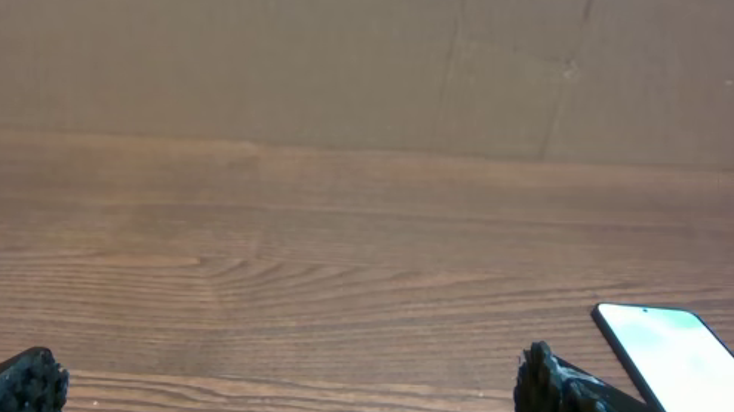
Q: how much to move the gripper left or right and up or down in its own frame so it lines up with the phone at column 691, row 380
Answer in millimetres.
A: right: 256 mm, then down: 165 mm
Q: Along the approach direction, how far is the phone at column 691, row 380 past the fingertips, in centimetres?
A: roughly 15.6 cm
